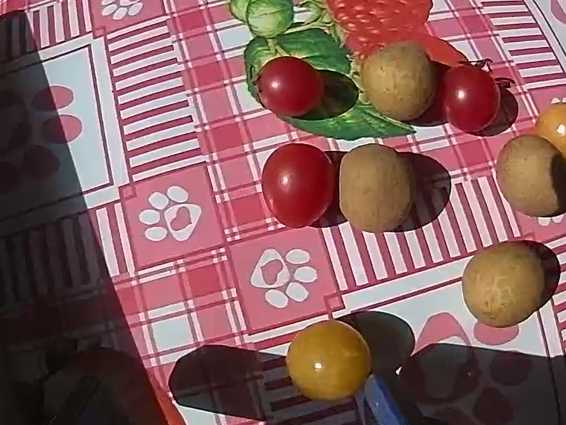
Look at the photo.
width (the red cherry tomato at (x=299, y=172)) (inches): 0.8
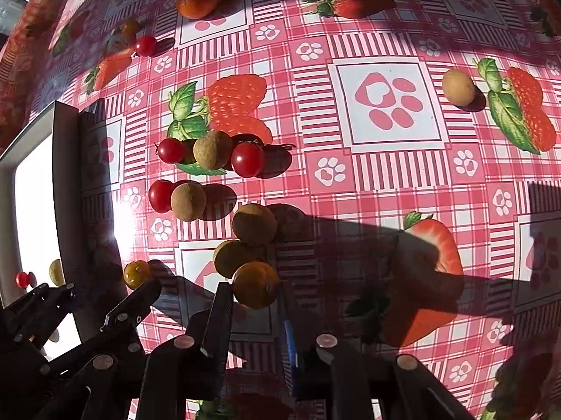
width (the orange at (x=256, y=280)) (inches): 0.8
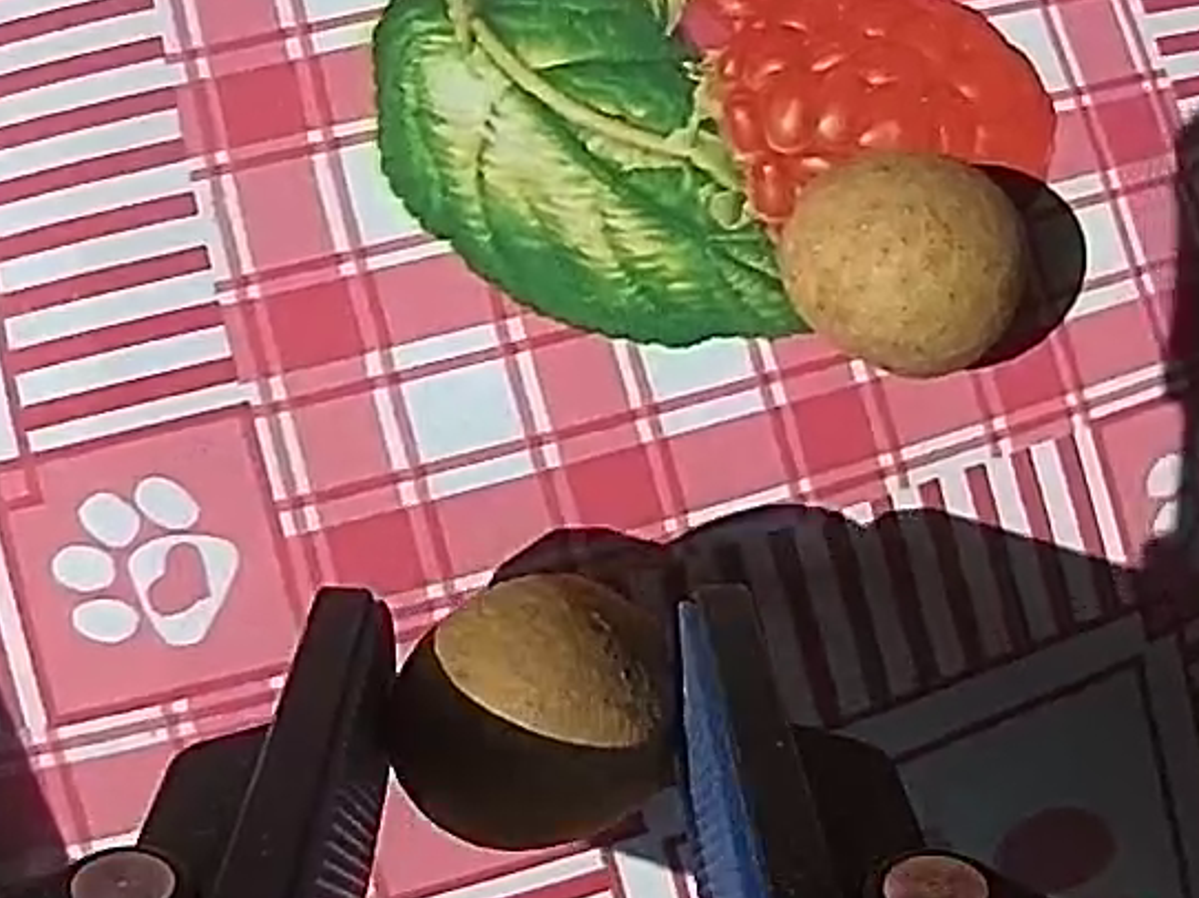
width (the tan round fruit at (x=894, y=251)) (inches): 1.0
